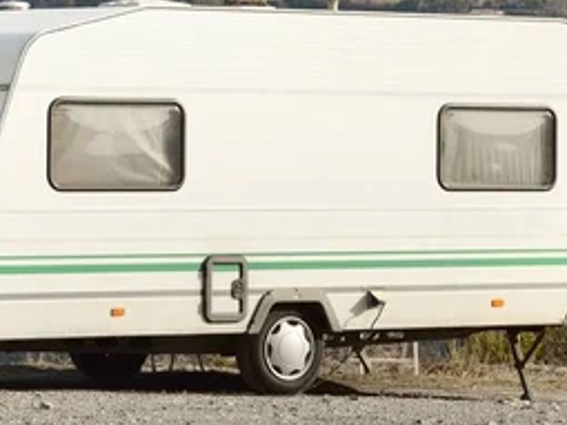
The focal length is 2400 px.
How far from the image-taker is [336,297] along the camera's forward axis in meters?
14.3

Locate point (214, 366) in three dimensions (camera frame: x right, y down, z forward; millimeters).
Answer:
(-492, 1095, 17155)

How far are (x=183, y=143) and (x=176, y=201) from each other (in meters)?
0.33

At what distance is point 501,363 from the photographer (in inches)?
735

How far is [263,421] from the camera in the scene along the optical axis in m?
11.9

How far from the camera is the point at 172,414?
1203 cm

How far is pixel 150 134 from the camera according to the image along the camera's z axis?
44.6 ft

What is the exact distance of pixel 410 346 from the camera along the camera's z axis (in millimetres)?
18210

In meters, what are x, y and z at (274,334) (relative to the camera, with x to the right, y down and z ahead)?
(-0.05, 0.72, 14.15)

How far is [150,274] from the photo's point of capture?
13.6m

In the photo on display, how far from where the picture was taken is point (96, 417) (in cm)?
1181

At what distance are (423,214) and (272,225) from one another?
109 centimetres

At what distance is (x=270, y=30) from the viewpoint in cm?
1398

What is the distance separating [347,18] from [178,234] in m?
1.70

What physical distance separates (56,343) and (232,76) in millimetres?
1844

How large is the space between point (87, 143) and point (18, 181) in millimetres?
524

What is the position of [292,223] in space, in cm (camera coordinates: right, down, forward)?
(5, 7, 1409)

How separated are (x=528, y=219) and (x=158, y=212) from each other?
2654mm
